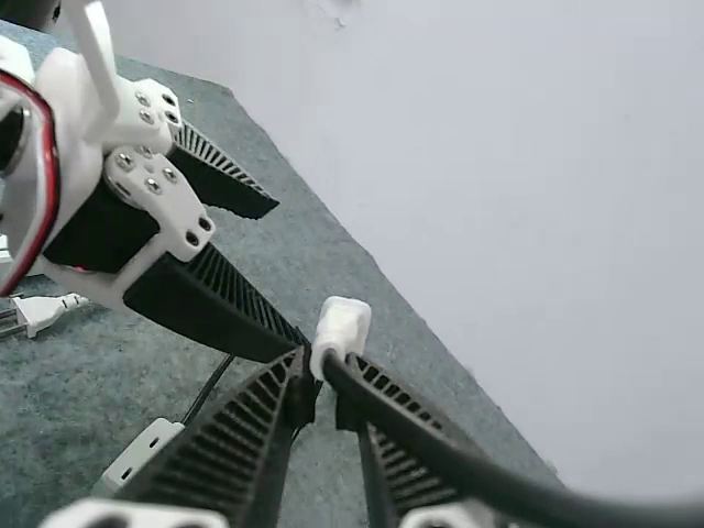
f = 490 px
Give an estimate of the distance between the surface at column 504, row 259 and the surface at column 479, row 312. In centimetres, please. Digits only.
6.4

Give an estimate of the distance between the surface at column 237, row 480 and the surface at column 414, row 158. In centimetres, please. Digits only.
51.7

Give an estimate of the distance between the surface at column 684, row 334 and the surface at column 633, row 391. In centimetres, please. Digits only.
6.7

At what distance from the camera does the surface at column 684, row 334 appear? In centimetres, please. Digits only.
42.3

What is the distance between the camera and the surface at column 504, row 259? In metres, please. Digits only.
0.513

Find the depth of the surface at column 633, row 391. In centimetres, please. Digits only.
45.0

